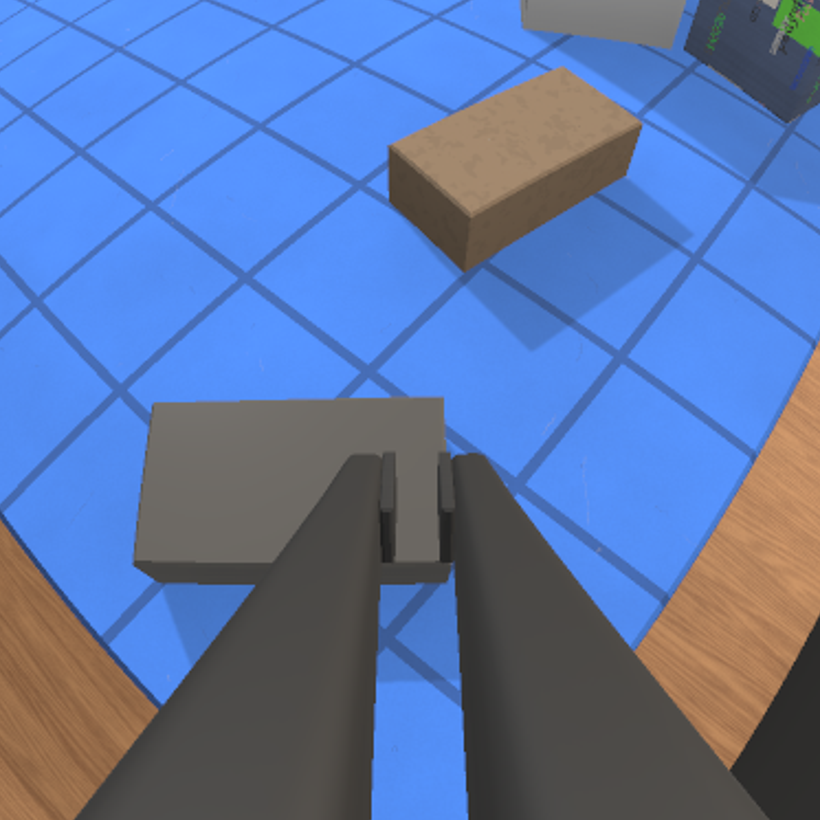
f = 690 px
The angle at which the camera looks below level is 63°.
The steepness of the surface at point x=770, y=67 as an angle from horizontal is 90°.
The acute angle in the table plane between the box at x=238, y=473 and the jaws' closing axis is 1°.
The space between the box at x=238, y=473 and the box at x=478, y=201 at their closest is 4.7 centimeters.
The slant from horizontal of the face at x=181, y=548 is 0°.
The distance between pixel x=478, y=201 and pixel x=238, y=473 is 8.8 centimeters.
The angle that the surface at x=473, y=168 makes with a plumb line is 90°.
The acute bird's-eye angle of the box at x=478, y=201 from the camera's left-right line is 38°.
